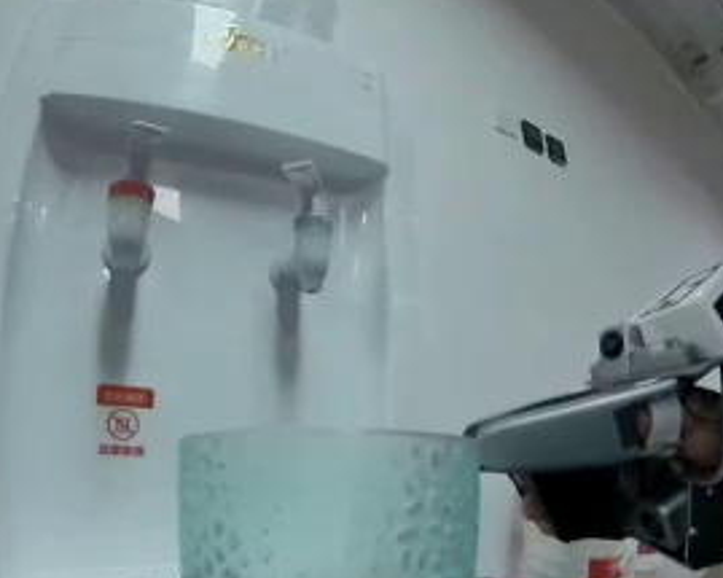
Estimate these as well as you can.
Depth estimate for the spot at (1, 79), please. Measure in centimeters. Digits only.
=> 54.0
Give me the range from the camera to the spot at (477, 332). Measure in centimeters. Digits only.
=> 98.5
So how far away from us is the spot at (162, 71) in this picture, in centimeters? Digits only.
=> 25.3
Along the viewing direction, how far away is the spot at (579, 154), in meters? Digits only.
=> 1.448
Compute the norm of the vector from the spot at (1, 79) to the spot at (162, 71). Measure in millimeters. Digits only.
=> 602
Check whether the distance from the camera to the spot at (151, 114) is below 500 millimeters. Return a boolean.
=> true
